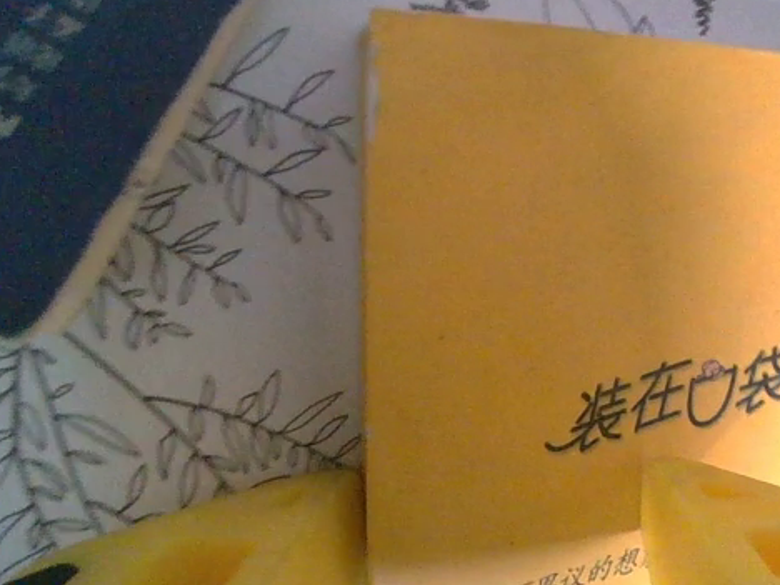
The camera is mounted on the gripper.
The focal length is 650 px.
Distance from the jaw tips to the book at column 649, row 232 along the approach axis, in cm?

1.0

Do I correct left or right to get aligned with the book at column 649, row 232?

right

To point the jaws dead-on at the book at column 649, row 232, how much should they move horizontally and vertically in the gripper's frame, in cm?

right: 2.0 / up: 3.6

